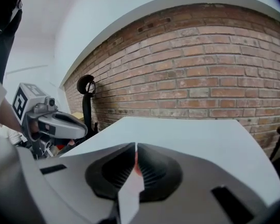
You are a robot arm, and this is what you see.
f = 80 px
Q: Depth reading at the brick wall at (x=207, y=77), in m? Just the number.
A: 0.28
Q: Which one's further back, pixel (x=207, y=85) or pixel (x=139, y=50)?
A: pixel (x=139, y=50)
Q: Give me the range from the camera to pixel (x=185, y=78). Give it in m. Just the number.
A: 0.34
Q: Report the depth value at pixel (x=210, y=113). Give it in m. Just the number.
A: 0.33
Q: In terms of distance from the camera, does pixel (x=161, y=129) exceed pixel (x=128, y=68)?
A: Nope.
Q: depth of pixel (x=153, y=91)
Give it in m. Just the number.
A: 0.45
